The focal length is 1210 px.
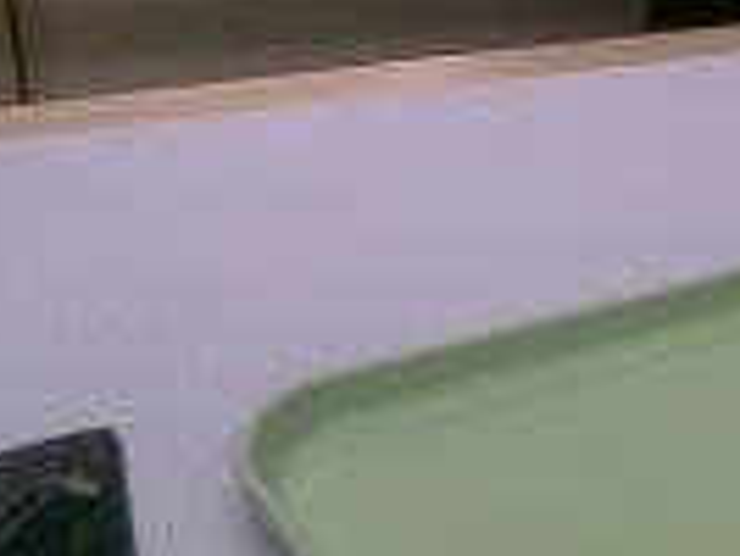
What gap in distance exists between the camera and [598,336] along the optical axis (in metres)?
0.33

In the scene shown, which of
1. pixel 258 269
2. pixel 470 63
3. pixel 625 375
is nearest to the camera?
pixel 625 375

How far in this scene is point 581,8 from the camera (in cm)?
190.5

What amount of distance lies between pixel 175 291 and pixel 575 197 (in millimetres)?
148

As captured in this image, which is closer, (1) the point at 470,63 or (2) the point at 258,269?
(2) the point at 258,269

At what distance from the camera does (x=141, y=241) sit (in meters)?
0.40

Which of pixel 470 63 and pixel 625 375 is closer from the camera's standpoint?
pixel 625 375

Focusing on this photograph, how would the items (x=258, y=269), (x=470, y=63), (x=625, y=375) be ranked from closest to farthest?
(x=625, y=375), (x=258, y=269), (x=470, y=63)

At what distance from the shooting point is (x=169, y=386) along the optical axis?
32.1cm

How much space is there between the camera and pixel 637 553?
0.25 meters

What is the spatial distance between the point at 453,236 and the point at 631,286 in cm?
6.4

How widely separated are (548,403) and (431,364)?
3.2 cm

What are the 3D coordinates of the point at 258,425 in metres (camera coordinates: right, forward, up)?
(-0.024, 0.284, -0.034)

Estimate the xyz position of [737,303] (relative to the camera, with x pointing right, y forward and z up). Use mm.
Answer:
(109, 349, -7)

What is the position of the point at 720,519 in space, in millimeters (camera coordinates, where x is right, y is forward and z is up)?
(79, 263, -55)

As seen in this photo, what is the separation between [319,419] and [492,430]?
42 mm

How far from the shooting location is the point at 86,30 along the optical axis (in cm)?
160.7

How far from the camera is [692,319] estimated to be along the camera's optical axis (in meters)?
0.34

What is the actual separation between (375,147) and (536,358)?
17.1 centimetres

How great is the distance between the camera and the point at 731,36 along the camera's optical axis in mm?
706

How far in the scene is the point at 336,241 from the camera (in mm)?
400

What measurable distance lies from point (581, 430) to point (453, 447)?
0.03 metres
